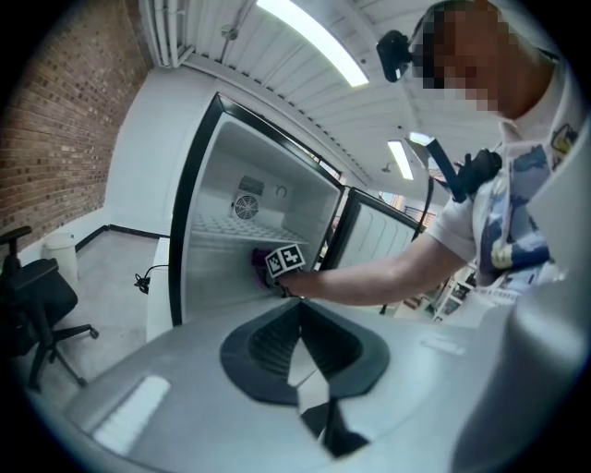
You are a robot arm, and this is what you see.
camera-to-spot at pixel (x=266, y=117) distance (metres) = 2.07
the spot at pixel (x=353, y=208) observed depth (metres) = 0.38
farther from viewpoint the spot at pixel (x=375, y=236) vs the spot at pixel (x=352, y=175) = spot at pixel (x=352, y=175)
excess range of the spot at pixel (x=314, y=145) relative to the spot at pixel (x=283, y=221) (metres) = 2.15
